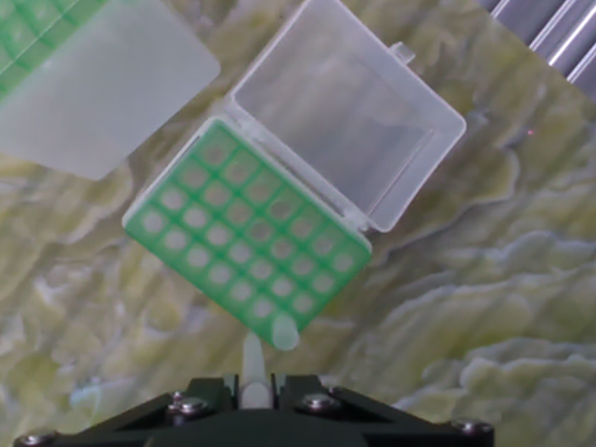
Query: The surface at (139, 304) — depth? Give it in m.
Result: 0.534 m.
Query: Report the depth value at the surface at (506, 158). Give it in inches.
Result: 20.7 in.
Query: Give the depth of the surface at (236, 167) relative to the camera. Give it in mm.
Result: 369 mm.
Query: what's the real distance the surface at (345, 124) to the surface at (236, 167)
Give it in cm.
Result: 15.6 cm.
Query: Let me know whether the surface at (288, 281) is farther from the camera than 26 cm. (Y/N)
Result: Y.
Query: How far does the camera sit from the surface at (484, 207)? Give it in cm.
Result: 53.7 cm.
